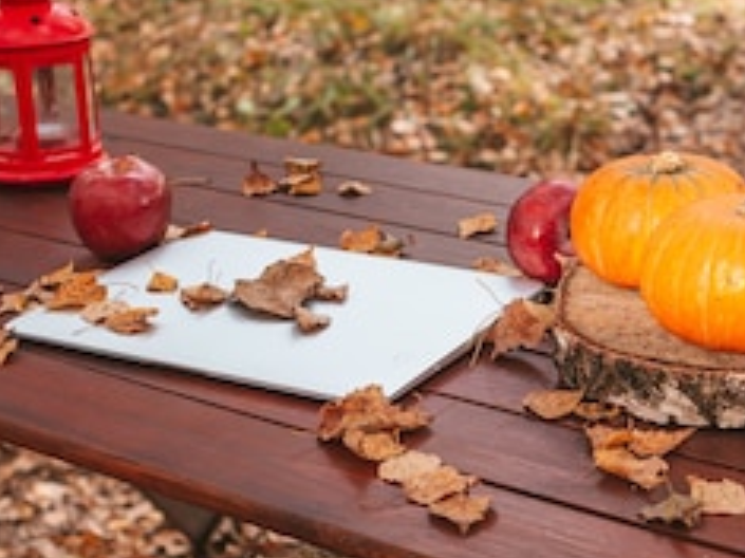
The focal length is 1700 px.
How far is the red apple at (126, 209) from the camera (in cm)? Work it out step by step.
Opposite edges: (120, 154), (120, 263)
Actual size: about 16.8 cm
Size in the image = 263 - 154 = 109 px
Depth = focal length * actual size / size in the image = 1700 * 16.8 / 109 = 262.0 cm
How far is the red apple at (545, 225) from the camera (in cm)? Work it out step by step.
Opposite edges: (548, 178), (533, 281)
Actual size: about 15.0 cm
Size in the image = sqrt((548 - 533)^2 + (281 - 178)^2) = 104 px
Depth = focal length * actual size / size in the image = 1700 * 15.0 / 104 = 245.2 cm
